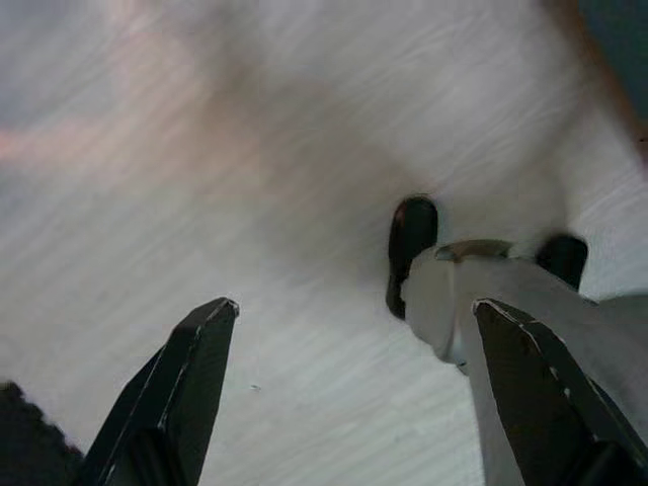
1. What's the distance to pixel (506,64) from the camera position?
557 millimetres.
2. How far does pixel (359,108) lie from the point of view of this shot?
580 millimetres.
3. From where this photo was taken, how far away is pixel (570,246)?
569 millimetres.
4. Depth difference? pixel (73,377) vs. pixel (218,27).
95 millimetres.
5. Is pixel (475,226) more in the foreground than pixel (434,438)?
Yes.
